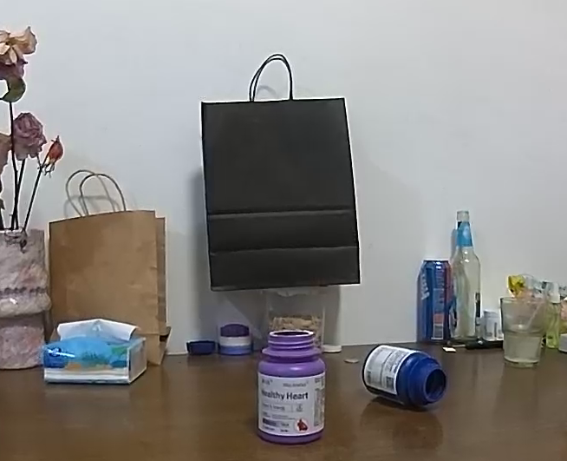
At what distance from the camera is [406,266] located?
42.16 inches

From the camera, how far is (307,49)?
1.050 m

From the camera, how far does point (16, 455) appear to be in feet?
1.325

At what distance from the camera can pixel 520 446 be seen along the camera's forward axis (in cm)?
43.7

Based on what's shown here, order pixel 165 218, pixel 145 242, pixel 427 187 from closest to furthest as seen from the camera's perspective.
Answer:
pixel 145 242
pixel 165 218
pixel 427 187

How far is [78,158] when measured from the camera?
3.091 ft

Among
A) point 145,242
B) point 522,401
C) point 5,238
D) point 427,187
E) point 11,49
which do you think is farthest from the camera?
point 427,187

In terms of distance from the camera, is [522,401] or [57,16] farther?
[57,16]

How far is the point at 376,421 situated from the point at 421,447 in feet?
0.278

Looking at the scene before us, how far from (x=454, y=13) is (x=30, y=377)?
115.6 centimetres

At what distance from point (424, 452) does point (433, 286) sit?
63.2cm

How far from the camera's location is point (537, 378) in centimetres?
70.8

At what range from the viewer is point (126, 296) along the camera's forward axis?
864mm

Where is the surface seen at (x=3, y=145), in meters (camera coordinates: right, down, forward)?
(-0.420, -0.148, 0.740)

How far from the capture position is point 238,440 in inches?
18.54

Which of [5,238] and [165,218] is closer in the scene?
[5,238]

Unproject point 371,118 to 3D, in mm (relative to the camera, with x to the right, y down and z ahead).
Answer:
(182, -231, 1071)

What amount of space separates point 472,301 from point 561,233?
340 mm

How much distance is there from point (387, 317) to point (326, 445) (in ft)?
2.043

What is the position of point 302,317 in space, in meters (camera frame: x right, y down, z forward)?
(0.034, 0.152, 0.942)

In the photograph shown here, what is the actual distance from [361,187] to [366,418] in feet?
1.944

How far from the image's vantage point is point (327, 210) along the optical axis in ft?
2.956

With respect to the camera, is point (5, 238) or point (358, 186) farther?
point (358, 186)
